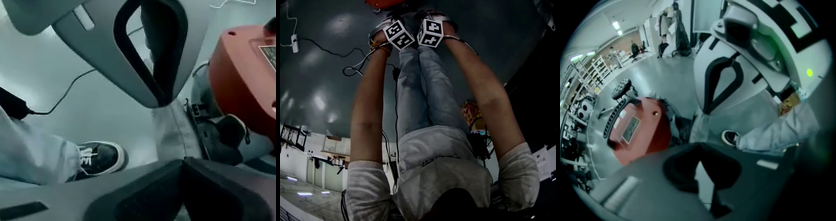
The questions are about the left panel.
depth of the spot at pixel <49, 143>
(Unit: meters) 0.534 m
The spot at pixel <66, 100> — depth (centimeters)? 79.5 cm
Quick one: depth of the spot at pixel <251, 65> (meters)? 0.146 m
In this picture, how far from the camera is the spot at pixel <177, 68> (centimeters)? 12.4 cm
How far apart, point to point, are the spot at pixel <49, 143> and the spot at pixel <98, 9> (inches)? 21.7 in
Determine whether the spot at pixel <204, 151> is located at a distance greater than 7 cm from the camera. Yes
